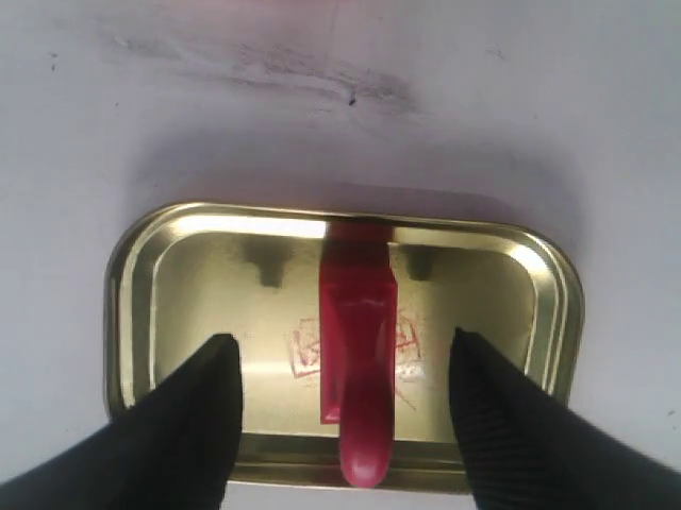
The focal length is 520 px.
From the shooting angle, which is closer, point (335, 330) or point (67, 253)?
point (335, 330)

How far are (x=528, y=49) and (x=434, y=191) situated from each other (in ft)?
0.149

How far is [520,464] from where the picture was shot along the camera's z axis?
78 millimetres

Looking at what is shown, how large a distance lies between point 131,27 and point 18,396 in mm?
118

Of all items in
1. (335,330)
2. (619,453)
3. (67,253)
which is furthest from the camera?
(67,253)

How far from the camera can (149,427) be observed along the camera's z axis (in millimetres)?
79

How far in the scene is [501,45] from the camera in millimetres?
143

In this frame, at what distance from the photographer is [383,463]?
0.114 metres

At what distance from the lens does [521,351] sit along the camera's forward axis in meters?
0.161

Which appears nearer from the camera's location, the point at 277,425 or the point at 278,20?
the point at 278,20

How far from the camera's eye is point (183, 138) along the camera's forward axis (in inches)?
5.82

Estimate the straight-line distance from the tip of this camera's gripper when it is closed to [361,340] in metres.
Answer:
0.012

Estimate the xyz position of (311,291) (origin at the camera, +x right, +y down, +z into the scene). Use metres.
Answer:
(-0.008, 0.018, 0.156)

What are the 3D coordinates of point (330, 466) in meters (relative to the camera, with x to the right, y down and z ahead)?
(-0.003, 0.075, 0.168)

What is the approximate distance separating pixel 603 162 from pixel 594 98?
0.059ft

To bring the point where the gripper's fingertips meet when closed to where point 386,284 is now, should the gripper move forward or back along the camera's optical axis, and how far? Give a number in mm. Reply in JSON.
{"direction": "forward", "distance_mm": 19}

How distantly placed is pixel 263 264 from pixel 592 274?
98mm

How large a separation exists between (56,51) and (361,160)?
3.44 inches

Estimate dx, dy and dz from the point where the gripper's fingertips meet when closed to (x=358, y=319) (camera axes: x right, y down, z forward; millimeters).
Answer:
(3, -9, 13)

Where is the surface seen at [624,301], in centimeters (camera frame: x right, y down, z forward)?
(8.6, 2.1, 15.9)

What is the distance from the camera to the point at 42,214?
15.2 cm

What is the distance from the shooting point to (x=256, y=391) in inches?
6.42

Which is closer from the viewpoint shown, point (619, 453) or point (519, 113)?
point (619, 453)

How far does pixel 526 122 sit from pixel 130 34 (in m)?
0.111

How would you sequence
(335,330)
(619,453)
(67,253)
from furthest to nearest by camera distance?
(67,253)
(335,330)
(619,453)

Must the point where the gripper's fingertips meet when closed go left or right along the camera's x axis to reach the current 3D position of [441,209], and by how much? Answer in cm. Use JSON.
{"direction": "right", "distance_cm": 2.8}

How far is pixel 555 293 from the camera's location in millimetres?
154
